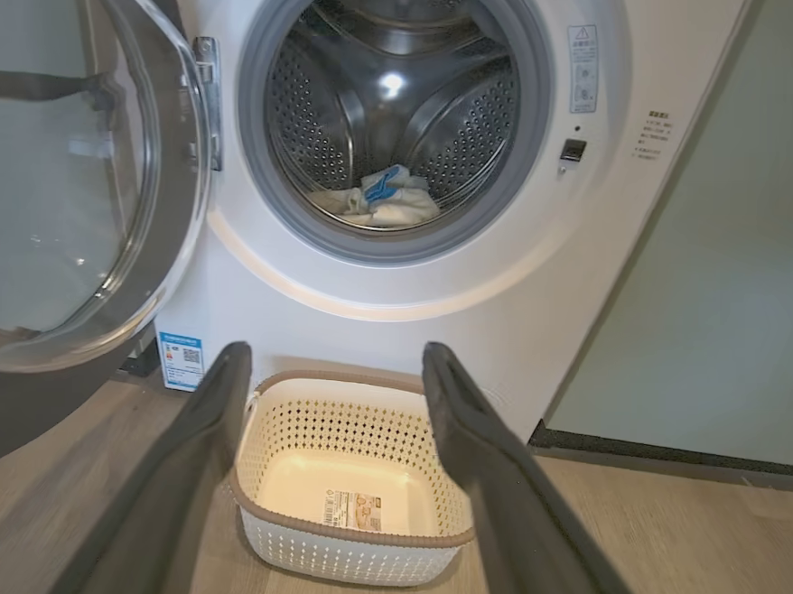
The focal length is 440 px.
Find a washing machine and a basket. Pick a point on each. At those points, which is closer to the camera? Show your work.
Washing machine: at (61, 146), depth ≈ 33.9 cm
Basket: at (354, 505), depth ≈ 62.0 cm
Compare the depths: 33.9 < 62.0
Closer to the camera: washing machine
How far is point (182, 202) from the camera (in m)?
0.39
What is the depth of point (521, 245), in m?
0.53
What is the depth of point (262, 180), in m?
0.53
